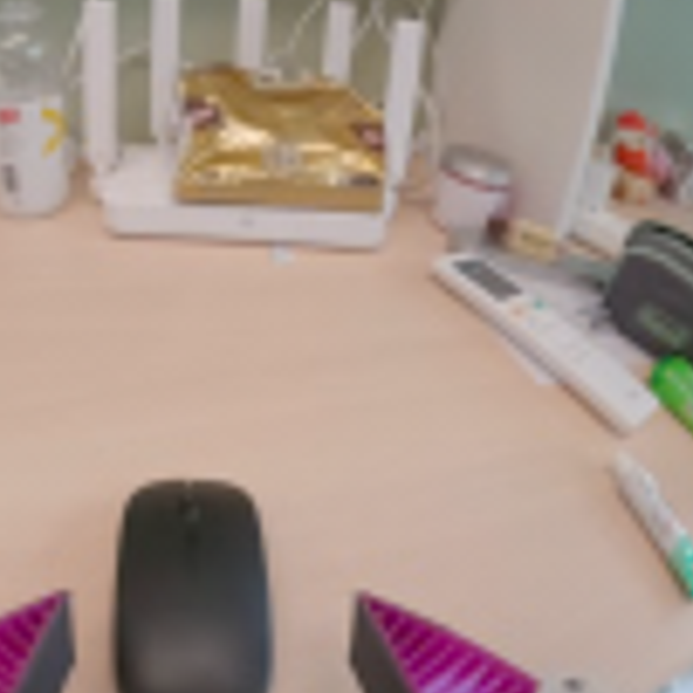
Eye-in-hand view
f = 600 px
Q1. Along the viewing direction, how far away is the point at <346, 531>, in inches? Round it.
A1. 10 in

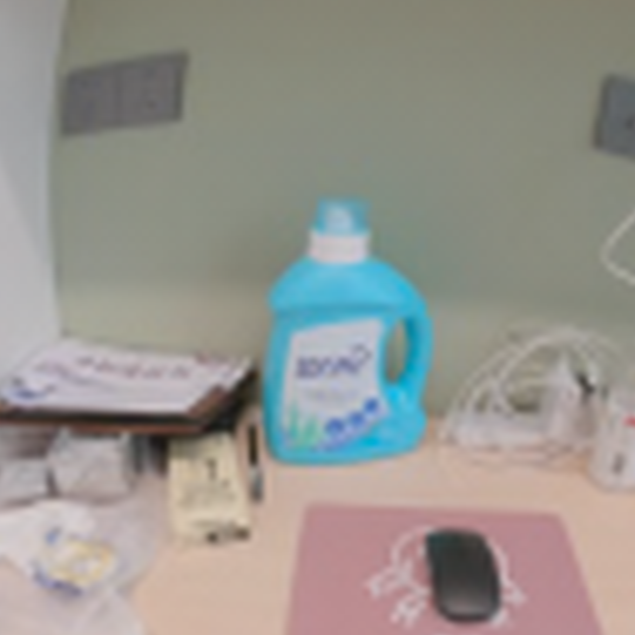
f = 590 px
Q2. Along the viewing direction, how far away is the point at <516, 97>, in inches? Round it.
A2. 24 in

